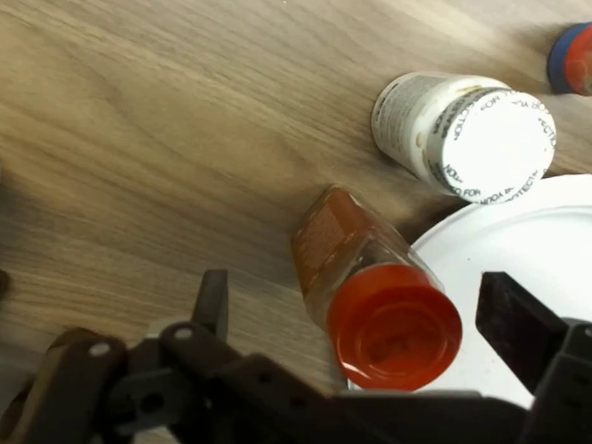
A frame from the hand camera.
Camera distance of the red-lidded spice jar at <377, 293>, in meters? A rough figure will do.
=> ~0.15 meters.
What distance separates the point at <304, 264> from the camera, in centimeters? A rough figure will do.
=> ~21 centimeters.
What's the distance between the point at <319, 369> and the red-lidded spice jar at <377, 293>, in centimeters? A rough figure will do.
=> ~15 centimeters.
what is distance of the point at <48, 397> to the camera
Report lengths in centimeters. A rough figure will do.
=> ~9 centimeters.
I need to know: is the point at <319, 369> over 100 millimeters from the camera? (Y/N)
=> Y.
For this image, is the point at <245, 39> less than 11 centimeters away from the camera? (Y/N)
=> N.
